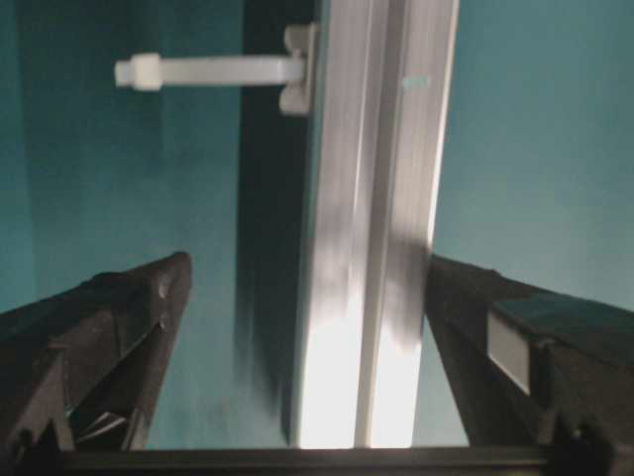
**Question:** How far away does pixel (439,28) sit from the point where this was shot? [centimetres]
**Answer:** 13.0

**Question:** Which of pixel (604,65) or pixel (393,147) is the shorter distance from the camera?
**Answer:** pixel (393,147)

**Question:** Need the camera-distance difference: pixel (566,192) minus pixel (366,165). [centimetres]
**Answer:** 4.4

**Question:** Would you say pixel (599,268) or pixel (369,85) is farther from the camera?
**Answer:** pixel (599,268)

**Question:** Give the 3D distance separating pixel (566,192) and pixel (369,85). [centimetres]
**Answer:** 8.2

